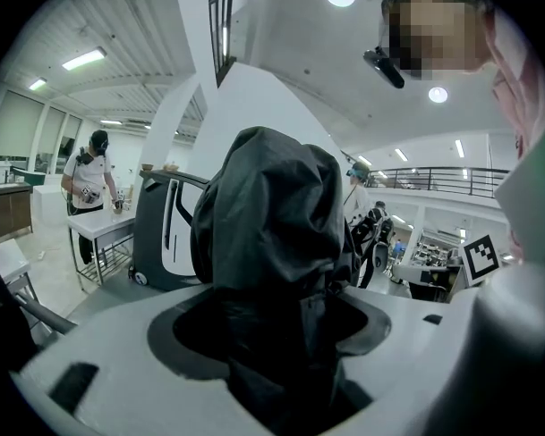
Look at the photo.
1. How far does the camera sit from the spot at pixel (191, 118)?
2.73m
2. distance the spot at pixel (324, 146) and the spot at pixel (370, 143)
5.63m
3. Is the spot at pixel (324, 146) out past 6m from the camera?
no
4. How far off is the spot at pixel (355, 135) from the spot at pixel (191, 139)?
7.33m
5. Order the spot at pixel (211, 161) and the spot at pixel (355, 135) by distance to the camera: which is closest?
the spot at pixel (211, 161)
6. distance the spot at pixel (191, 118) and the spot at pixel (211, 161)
2.06m
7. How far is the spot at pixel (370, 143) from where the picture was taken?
5.62m
